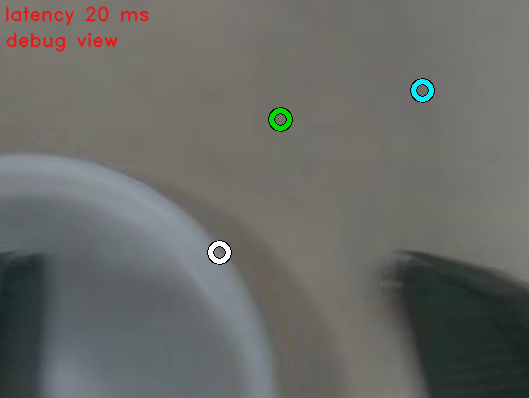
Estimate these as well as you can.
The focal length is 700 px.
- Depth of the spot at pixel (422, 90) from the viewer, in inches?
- approximately 4.2 inches
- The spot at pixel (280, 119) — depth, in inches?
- approximately 4.0 inches
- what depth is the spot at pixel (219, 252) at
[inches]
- approximately 3.9 inches
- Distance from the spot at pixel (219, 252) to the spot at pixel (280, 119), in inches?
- approximately 0.8 inches
